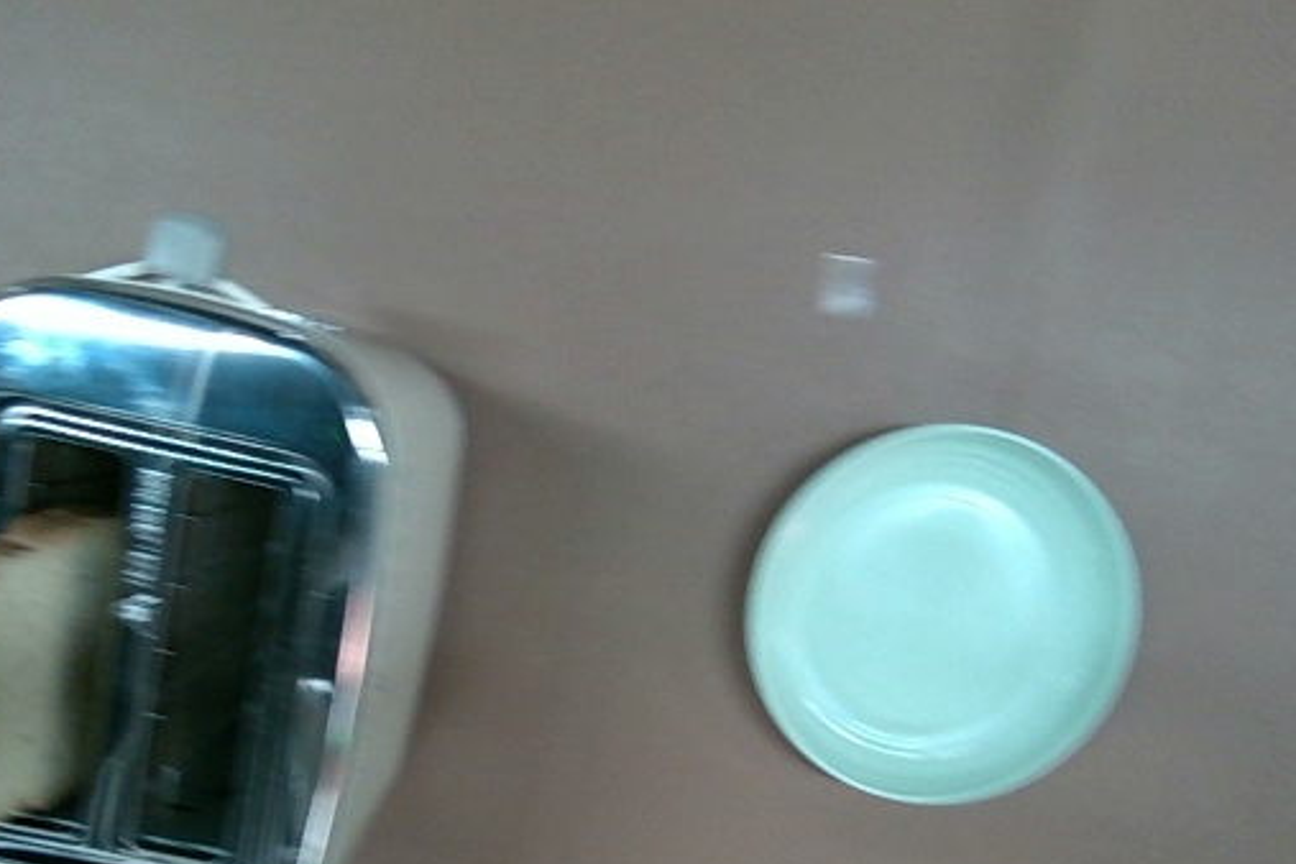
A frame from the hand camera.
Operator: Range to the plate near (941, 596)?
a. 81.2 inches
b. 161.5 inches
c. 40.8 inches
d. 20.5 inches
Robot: d
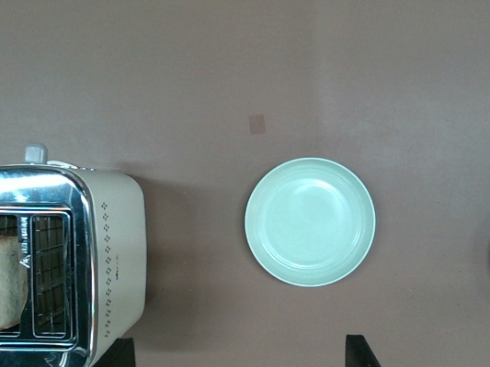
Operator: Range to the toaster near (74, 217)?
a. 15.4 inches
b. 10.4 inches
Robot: a
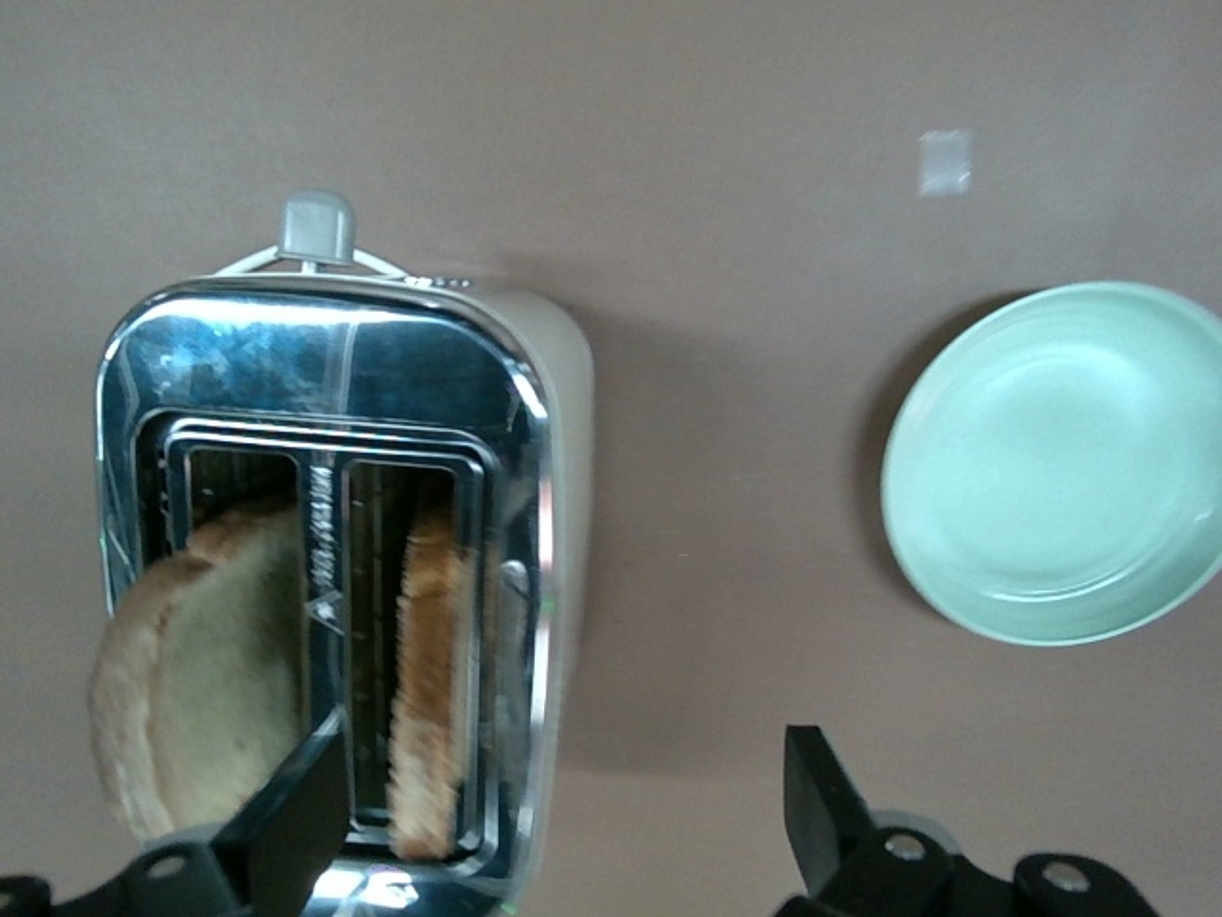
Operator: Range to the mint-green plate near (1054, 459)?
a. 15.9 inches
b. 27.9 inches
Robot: a
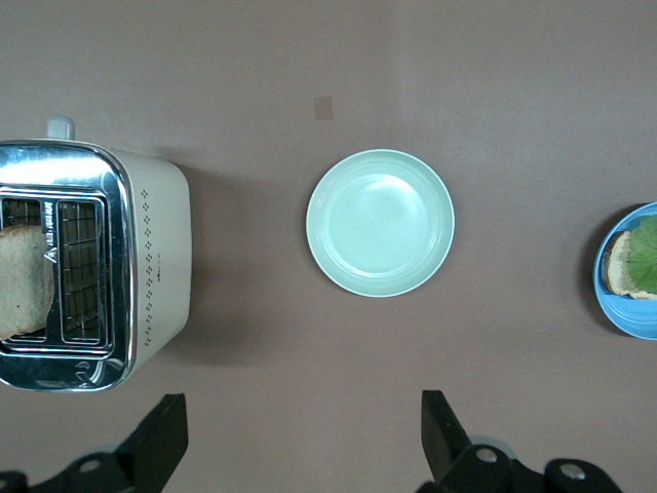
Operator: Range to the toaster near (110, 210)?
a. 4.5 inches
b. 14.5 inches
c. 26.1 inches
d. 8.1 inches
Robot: b
